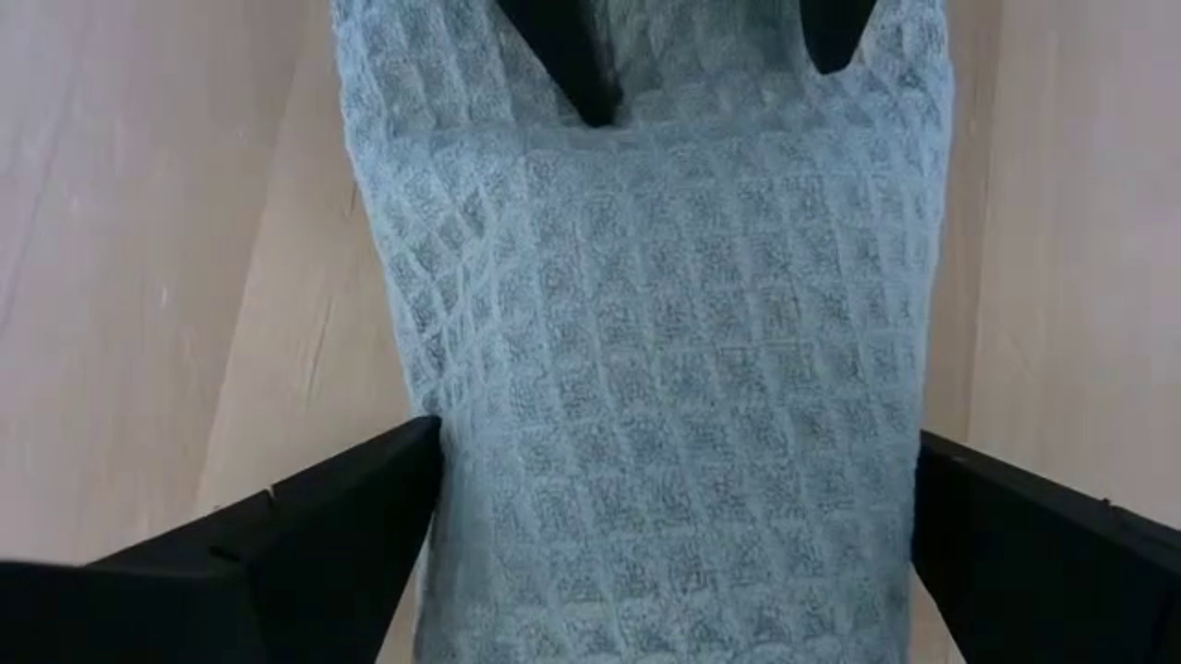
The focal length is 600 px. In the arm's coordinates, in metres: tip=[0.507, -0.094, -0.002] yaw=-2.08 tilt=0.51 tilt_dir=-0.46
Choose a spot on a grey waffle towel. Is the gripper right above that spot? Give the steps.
Grey waffle towel: pixel (657, 273)
Where the gripper would land: (650, 442)
Gap right in the image: about -0.001 m
Gap up in the image: about 0.026 m
Image right, in the arm's axes = (cos(yaw), sin(yaw)) = (cos(-2.08), sin(-2.08)) = (-0.487, -0.873)
Image up, in the arm's axes = (-sin(yaw), cos(yaw)) = (0.873, -0.487)
Move = gap right * image right + gap up * image up = -0.001 * (-0.487, -0.873) + 0.026 * (0.873, -0.487) = (0.023, -0.012) m
New position = tip + move = (0.507, -0.094) + (0.023, -0.012) = (0.530, -0.106) m
Length of the move = sqrt(0.023^2 + (-0.012)^2) = 0.026 m
Lined up (within 0.02 m)? 0.026 >= 0.02, so no
